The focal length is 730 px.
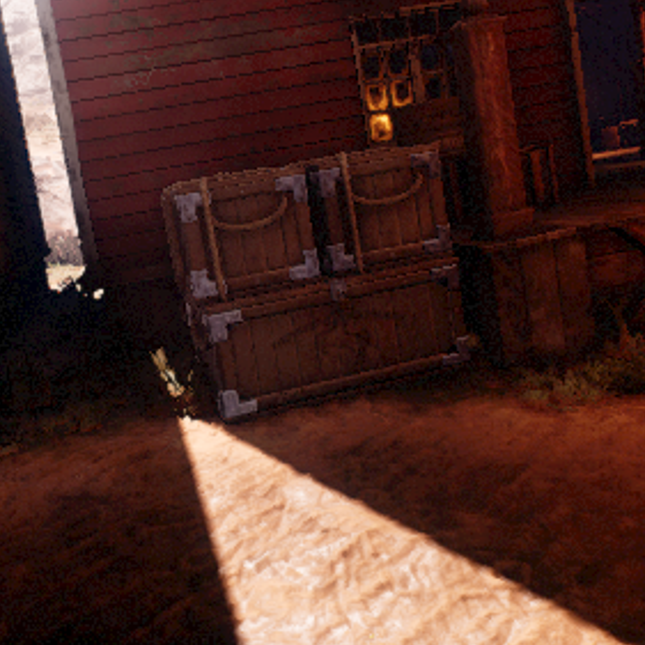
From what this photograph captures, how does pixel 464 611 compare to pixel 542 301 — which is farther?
pixel 542 301

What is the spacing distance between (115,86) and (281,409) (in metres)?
4.14

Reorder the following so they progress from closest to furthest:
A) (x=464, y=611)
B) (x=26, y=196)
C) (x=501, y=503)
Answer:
1. (x=464, y=611)
2. (x=501, y=503)
3. (x=26, y=196)

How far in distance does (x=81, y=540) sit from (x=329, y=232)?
2.92 metres

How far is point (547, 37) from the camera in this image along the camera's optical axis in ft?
28.6

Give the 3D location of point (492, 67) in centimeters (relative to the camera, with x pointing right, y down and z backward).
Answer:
(123, -193, -563)

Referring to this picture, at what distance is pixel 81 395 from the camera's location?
6617mm

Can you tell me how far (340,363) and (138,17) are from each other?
4449mm

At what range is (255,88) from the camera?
787 cm

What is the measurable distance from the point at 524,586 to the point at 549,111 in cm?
693

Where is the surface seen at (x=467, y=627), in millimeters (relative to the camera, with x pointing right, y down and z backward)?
(497, 1107, -2925)

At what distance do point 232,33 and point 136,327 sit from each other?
341 centimetres

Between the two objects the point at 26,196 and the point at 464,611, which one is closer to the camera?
the point at 464,611

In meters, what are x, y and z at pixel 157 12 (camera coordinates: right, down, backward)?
(-1.80, -3.34, -7.46)

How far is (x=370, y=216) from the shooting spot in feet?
19.0

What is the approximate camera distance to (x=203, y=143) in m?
7.82

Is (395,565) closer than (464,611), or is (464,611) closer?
(464,611)

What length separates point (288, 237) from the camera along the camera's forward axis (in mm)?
5590

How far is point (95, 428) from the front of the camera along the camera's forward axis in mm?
5833

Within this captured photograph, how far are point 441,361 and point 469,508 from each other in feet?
7.51

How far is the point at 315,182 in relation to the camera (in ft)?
18.7

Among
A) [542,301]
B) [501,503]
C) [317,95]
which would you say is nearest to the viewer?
[501,503]

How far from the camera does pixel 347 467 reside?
4.48 m
